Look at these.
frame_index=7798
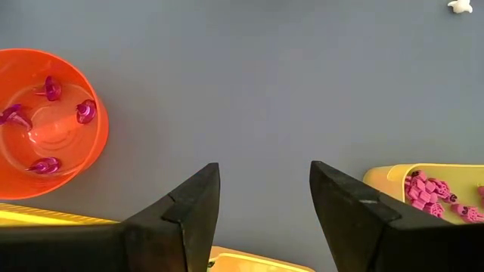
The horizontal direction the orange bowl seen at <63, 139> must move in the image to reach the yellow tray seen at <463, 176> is right.
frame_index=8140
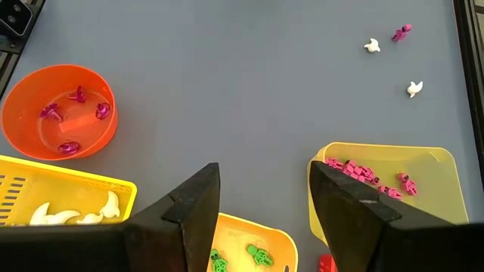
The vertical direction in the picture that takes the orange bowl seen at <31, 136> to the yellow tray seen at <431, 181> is down.
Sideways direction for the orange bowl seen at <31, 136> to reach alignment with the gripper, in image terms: right.
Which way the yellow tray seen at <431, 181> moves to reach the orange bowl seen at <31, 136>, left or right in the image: left.
